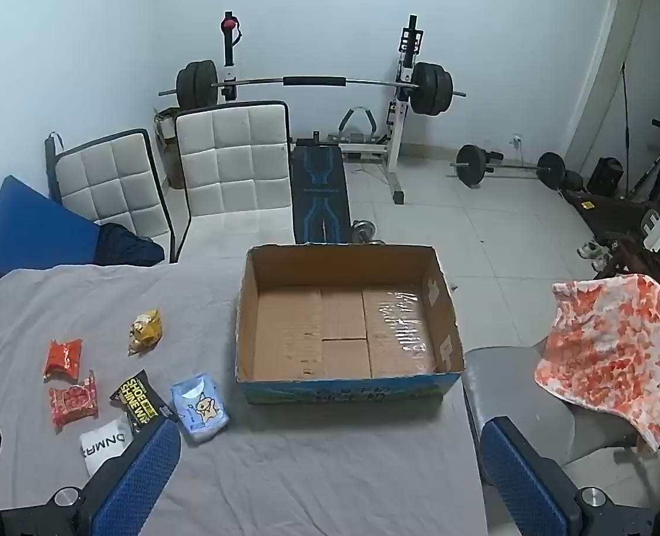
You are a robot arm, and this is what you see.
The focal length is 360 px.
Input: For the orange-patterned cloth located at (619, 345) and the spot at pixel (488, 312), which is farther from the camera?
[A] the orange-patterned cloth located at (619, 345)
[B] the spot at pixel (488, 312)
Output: [B]
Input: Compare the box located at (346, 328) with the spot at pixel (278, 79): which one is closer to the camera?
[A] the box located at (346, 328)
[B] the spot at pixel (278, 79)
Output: [A]
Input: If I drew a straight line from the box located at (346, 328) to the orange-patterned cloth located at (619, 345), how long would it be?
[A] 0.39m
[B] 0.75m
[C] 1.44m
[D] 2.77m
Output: [B]
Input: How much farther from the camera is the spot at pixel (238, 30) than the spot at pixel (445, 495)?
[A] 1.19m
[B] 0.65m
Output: [A]
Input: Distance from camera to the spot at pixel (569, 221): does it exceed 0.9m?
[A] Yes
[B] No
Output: [A]
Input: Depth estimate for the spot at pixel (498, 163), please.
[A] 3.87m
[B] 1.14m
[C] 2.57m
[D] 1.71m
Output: [C]
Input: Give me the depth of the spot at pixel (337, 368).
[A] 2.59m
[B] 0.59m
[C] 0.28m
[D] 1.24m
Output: [B]
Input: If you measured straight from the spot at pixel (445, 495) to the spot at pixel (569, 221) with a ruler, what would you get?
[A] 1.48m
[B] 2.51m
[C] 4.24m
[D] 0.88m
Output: [B]
